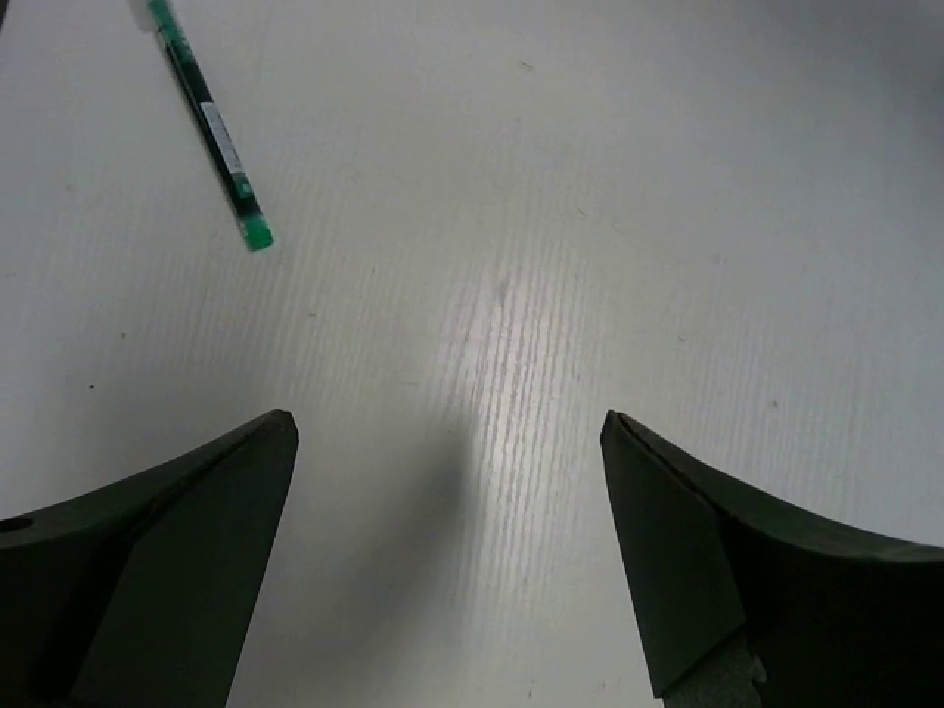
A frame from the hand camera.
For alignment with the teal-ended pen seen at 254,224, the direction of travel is left.
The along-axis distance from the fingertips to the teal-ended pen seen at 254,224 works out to 4.0 inches.
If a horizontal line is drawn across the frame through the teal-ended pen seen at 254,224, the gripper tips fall below it.
